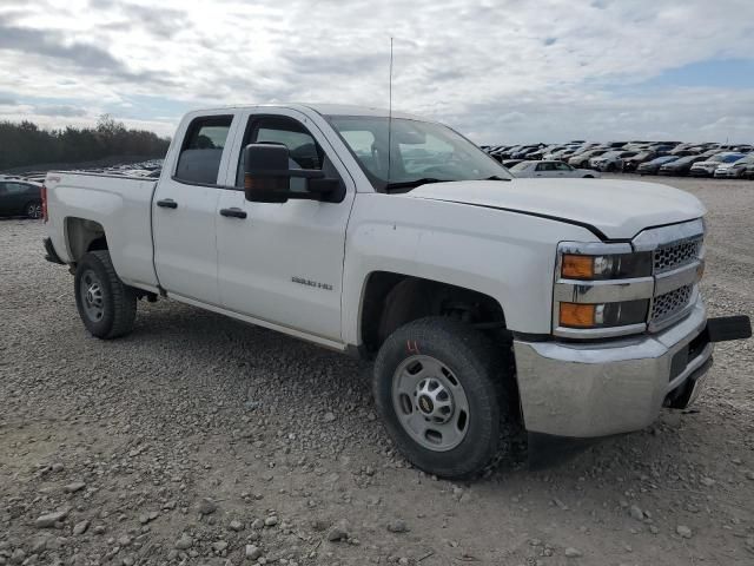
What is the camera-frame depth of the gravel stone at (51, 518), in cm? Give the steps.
Edge pixels: (34, 523), (67, 514)
Physical span across the line of sight: about 16.1 cm
Span in pixels = sqrt((67 - 34)^2 + (523 - 514)^2) = 34 px
Focal length: about 640 px
Distance from the camera = focal length * physical span / span in pixels = 640 * 16.1 / 34 = 303.1 cm
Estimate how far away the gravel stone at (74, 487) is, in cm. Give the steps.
Edge pixels: (64, 491), (85, 483)
Physical span across the line of sight: about 11.0 cm
Span in pixels = sqrt((85 - 64)^2 + (491 - 483)^2) = 22 px
Distance from the camera = focal length * physical span / span in pixels = 640 * 11.0 / 22 = 320.0 cm
